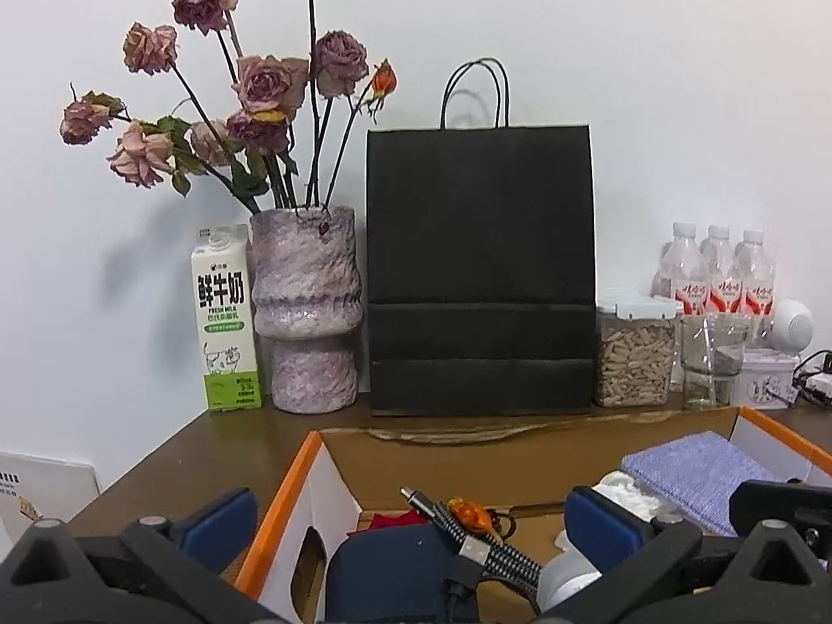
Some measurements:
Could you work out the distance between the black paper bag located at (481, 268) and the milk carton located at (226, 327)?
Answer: ~31.7 centimeters.
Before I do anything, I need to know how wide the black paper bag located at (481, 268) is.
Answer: ~25.1 centimeters.
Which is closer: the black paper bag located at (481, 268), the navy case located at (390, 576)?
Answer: The navy case.
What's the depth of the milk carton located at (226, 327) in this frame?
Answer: ~57.3 centimeters.
